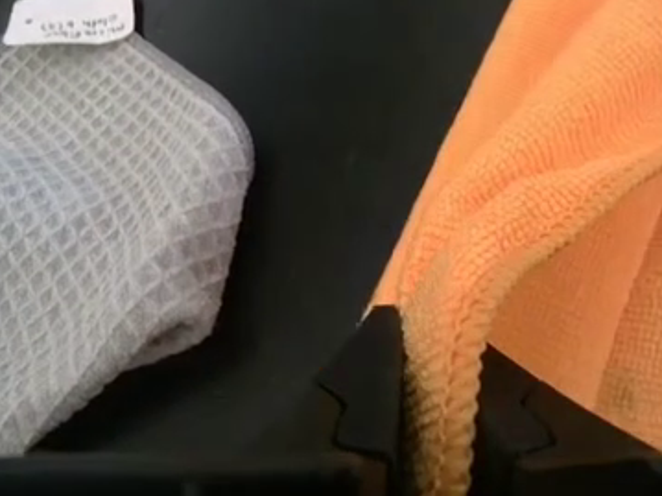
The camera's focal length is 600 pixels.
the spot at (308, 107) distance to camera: 0.201m
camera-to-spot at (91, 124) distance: 0.221m
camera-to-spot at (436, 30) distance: 0.197m
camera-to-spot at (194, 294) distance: 0.161m
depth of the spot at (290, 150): 0.196m
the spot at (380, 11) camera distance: 0.209m
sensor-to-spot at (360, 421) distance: 0.065m
